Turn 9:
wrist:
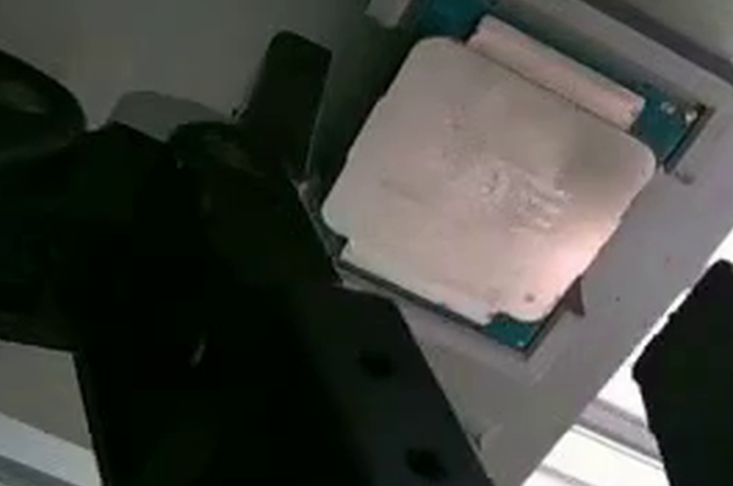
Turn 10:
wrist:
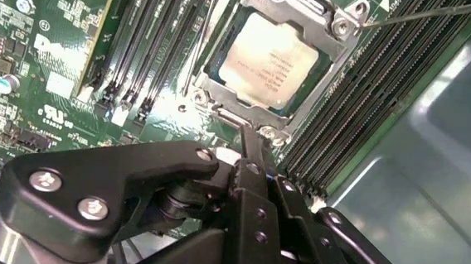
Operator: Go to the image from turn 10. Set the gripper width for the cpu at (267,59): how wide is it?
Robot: 4.4 cm
